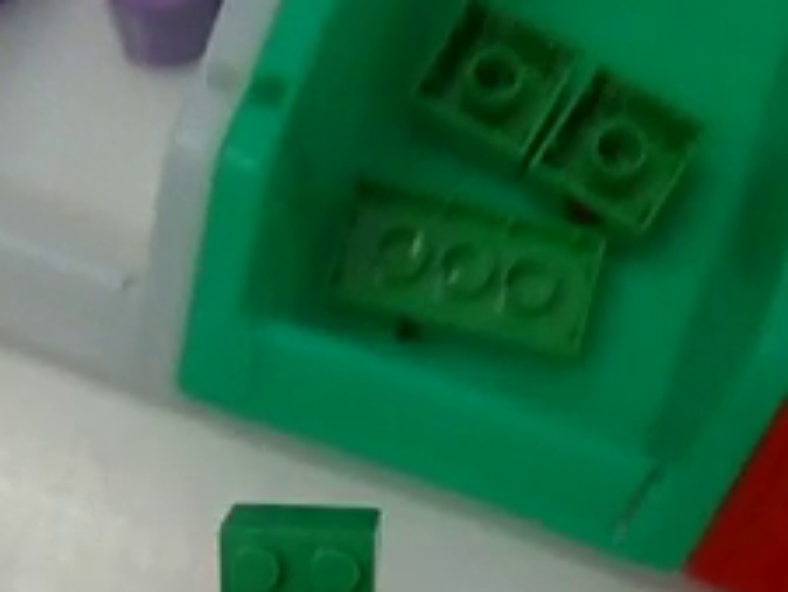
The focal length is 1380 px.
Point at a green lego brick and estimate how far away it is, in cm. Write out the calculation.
Location: (446, 264)
Endpoints: (347, 241), (593, 298)
Span in the image = sqrt((593 - 347)^2 + (298 - 241)^2) = 253 px
Real span: about 6.1 cm
Distance = focal length * real span / span in the image = 1380 * 6.1 / 253 = 33.3 cm
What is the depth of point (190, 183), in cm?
27.6
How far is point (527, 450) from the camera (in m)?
0.297
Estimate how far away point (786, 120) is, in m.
0.315
